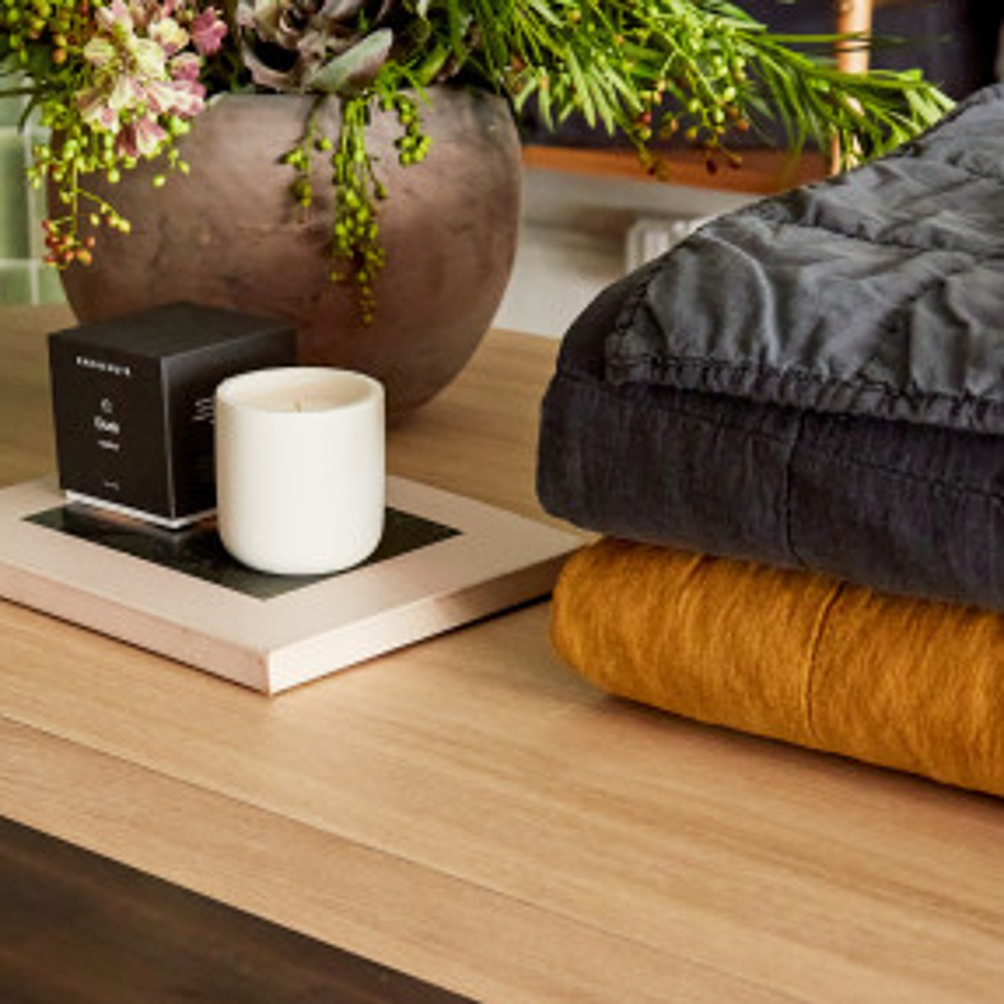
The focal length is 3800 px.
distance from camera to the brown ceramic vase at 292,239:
79.5 inches
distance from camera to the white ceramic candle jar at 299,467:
72.2 inches
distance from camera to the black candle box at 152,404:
74.5 inches
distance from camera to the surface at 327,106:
78.7 inches
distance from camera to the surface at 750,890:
63.0 inches
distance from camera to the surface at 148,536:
75.6 inches
